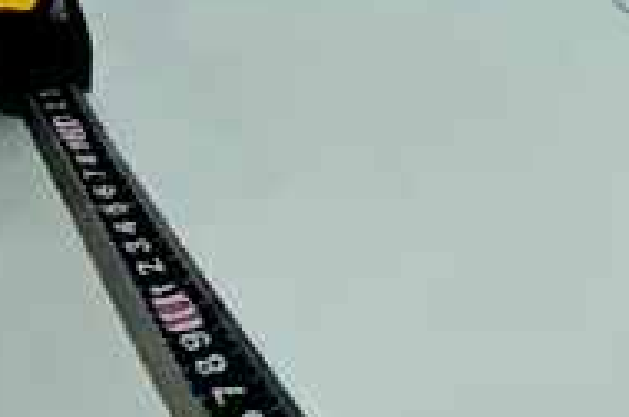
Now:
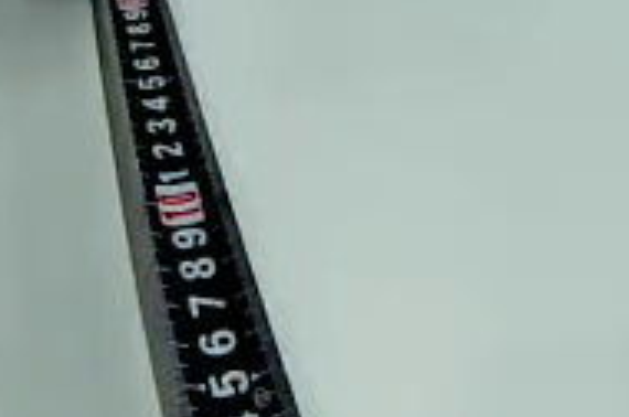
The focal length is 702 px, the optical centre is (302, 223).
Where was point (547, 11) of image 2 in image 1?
[440, 73]
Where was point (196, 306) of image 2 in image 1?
[221, 395]
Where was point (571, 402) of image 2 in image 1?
[547, 401]
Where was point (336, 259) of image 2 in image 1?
[321, 328]
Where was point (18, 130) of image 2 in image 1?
out of view
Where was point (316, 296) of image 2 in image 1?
[314, 362]
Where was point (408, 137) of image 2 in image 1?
[352, 209]
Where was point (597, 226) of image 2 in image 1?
[529, 253]
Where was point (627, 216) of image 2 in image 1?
[551, 239]
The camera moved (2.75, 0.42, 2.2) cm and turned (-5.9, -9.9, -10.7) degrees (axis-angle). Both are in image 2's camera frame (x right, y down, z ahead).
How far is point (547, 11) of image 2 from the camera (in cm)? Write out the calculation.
In image 1: (440, 73)
Lens distortion: too large to triangulate
Depth ~ 24.8 cm
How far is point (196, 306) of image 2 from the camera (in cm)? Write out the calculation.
In image 1: (221, 395)
Lens distortion: small
Corrected for the turn = (221, 395) rotated by (5.9, 9.9, 10.7) degrees = (319, 313)
Disparity in x = 319 - 196 = 123 px
Pixels from centre = 319 - 302 = 17 px
Depth = (focal length * move right - pixels from centre * move ahead) / disparity = (702 * 2.75 - 17 * 2.2) / 123 = (1930.5 - 37.4) / 123 = 1893.1 / 123 = 15.4 cm
